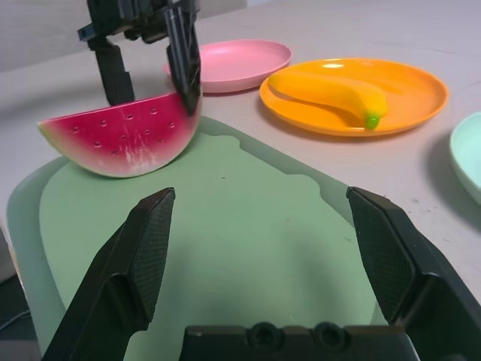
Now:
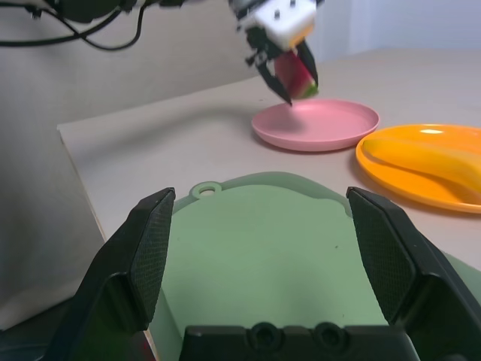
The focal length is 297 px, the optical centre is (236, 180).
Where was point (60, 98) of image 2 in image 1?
out of view
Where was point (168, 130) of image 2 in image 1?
[79, 85]
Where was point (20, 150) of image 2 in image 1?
out of view
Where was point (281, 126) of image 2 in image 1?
hidden
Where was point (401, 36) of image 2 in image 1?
out of view
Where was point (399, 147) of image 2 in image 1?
[299, 80]
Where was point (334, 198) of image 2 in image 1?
[235, 136]
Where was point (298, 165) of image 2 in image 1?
[207, 108]
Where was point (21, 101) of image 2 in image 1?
out of view
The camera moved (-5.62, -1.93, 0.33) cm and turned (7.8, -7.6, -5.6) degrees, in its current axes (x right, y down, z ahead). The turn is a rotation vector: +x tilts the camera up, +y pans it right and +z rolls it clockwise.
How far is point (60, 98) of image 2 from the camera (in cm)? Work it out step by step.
Same point in image 1: out of view, so can't triangulate
Depth by eye ≈ 81.0 cm
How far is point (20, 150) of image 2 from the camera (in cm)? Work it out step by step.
Same point in image 1: out of view, so can't triangulate
Depth by eye ≈ 80.9 cm
